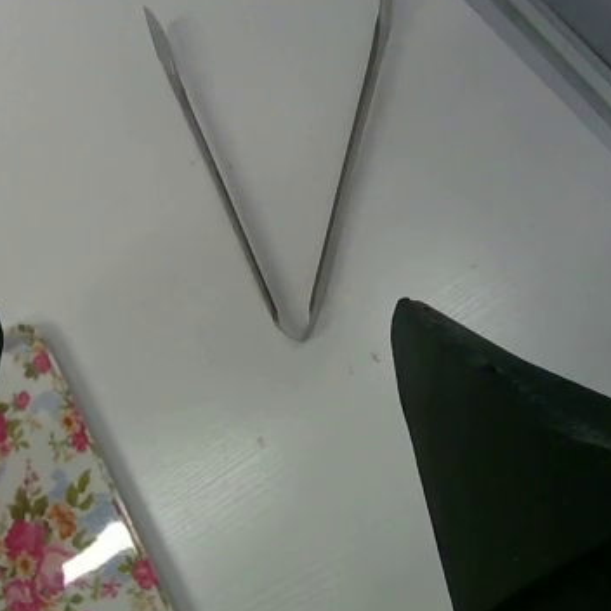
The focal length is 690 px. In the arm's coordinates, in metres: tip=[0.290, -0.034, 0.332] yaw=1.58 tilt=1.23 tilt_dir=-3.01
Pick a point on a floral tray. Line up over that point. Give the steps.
Floral tray: pixel (47, 566)
Where the gripper would land: (367, 417)
Error right in the picture ≈ -0.217 m
Error up in the picture ≈ -0.091 m
Picture right, in the arm's axes = (cos(yaw), sin(yaw)) = (cos(1.58), sin(1.58)) = (-0.009, 1.000)
Picture up, in the arm's axes = (-sin(yaw), cos(yaw)) = (-1.000, -0.009)
Move = error right × picture right + error up × picture up = -0.217 × (-0.009, 1.000) + (-0.091) × (-1.000, -0.009) = (0.093, -0.216) m
Target = tip + move = (0.290, -0.034) + (0.093, -0.216) = (0.383, -0.250) m
Distance to move = √(0.093² + (-0.216)²) = 0.235 m
Lined up before the move (within 0.02 m)? 0.235 ≥ 0.02, so no
